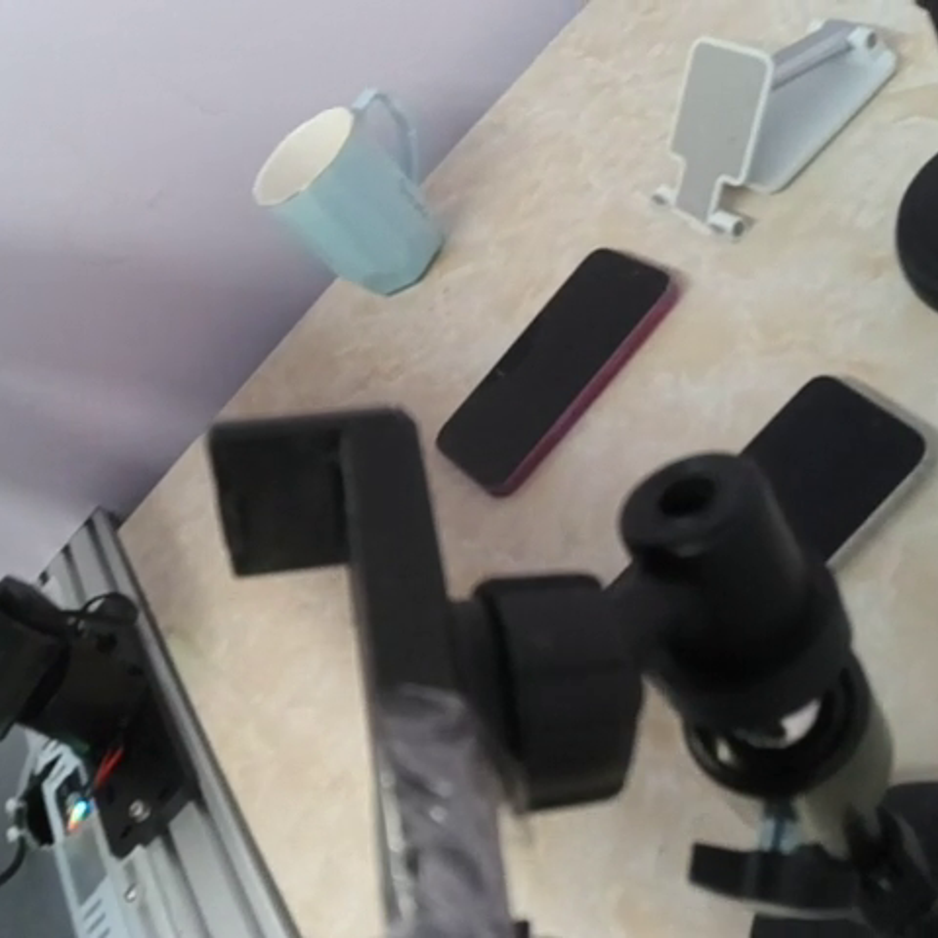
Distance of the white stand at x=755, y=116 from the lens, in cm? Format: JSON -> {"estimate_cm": 45.8}
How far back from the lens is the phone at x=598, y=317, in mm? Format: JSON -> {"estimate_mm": 514}
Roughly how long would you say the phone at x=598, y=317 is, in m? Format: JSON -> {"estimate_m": 0.146}
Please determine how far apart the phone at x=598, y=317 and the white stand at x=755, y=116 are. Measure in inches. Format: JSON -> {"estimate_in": 5.1}
